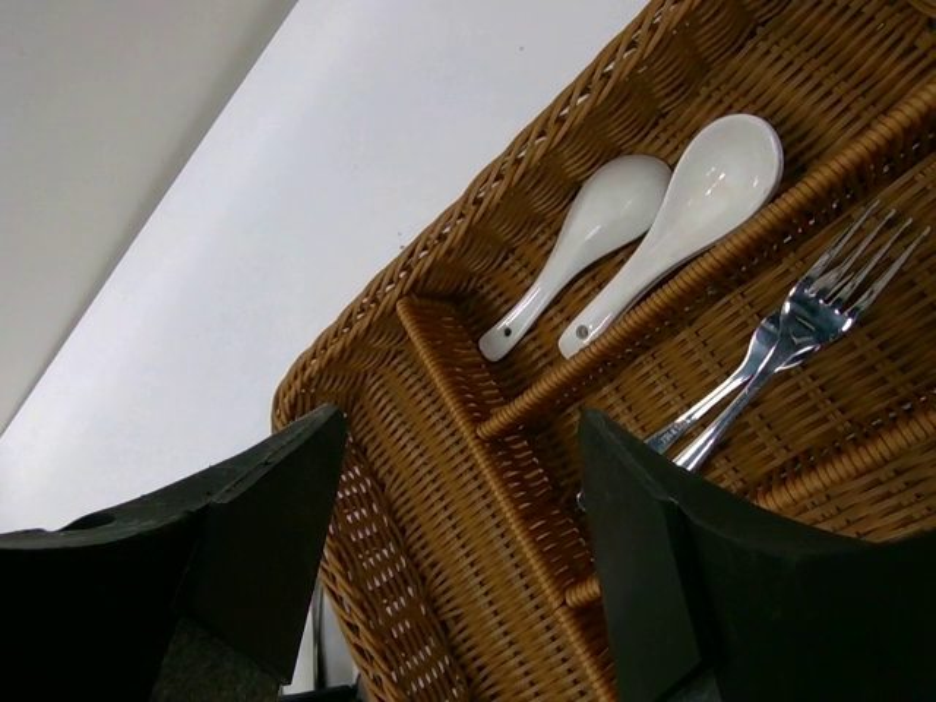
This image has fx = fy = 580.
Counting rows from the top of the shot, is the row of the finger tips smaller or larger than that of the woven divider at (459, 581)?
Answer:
The row number is smaller for the finger tips.
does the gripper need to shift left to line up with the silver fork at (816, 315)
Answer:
No
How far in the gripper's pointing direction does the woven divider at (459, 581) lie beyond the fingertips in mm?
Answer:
30 millimeters forward.
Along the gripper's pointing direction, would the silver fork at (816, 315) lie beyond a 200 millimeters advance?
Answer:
No
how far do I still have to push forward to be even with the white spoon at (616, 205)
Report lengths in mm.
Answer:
About 150 millimeters, forward only.
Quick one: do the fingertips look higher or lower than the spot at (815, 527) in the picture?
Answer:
The fingertips are higher in the picture.
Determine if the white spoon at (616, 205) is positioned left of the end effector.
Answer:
No
